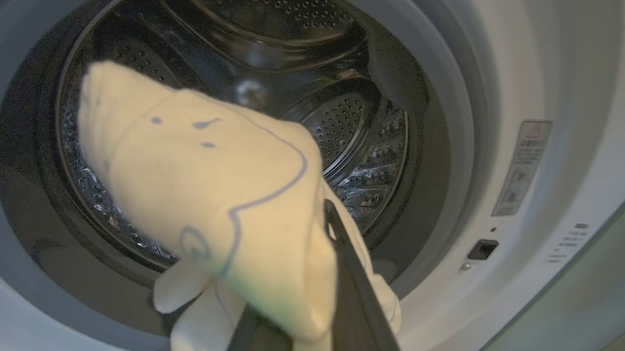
<question>distance from camera to the surface at <462, 110>?</question>
<answer>Approx. 14.5cm.</answer>
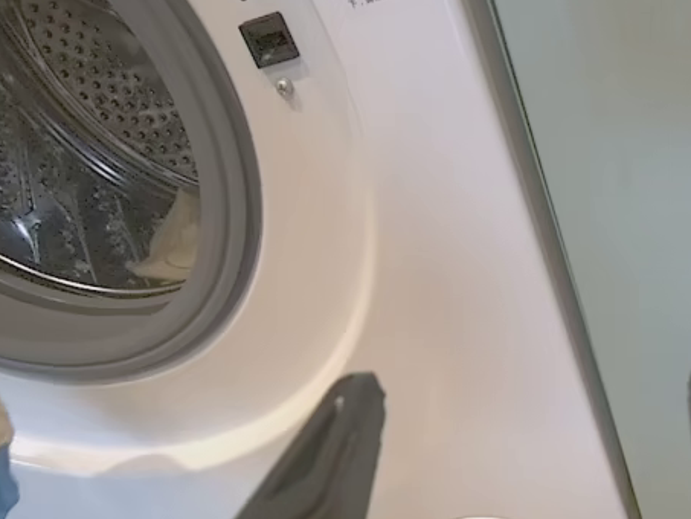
<question>distance from camera to the surface at <209, 371>?</question>
<answer>Approx. 52.4cm.</answer>
